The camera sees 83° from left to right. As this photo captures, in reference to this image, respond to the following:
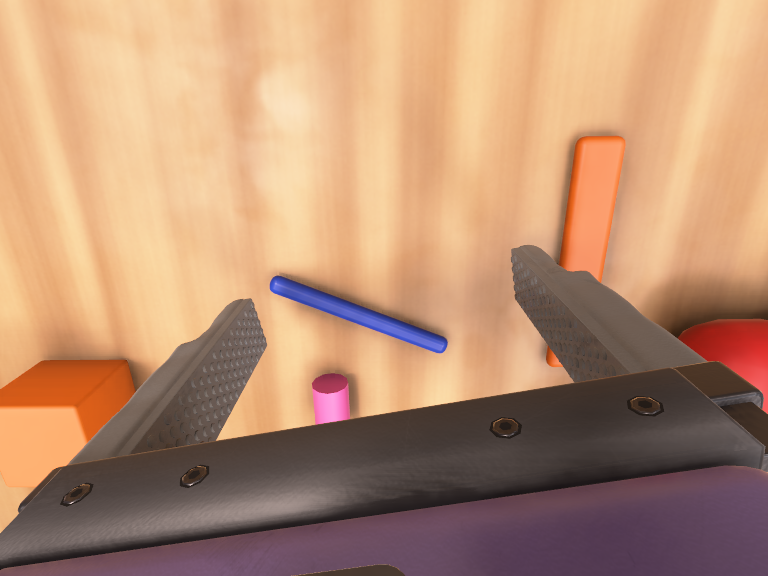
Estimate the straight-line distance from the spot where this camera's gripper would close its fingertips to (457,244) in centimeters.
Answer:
5.6

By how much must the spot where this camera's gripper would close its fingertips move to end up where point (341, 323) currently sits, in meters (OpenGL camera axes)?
(-0.023, -0.015, -0.049)

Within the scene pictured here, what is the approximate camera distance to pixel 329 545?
52 millimetres

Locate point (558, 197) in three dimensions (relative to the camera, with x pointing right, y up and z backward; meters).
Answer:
(0.085, 0.044, -0.209)

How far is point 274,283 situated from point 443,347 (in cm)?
9.5

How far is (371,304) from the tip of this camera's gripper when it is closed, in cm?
4.5

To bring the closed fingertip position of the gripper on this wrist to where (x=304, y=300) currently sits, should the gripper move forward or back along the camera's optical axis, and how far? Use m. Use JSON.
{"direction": "forward", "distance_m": 0.036}

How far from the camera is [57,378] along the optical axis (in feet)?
0.74

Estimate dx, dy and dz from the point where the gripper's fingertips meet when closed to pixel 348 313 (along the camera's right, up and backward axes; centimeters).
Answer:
(-1.8, -0.9, -3.8)

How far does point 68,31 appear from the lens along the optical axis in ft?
0.61

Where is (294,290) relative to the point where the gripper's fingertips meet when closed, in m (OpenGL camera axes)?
(-0.045, 0.003, -0.034)

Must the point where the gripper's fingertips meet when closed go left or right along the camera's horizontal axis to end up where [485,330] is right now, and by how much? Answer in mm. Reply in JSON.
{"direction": "right", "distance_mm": 56}

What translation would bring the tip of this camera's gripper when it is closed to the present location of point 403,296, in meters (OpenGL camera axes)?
(0.011, 0.000, -0.043)

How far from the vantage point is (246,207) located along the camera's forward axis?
0.696 ft

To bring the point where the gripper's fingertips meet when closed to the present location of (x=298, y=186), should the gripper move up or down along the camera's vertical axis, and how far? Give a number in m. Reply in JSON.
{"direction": "up", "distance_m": 0.054}

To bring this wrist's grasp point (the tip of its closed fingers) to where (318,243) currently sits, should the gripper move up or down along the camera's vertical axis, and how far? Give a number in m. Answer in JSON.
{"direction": "up", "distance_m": 0.027}

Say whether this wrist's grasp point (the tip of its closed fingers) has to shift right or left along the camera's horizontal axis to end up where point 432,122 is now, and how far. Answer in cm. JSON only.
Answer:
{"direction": "right", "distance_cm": 2.2}

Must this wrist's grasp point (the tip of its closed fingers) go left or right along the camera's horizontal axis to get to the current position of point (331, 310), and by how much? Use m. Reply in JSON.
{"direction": "left", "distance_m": 0.027}
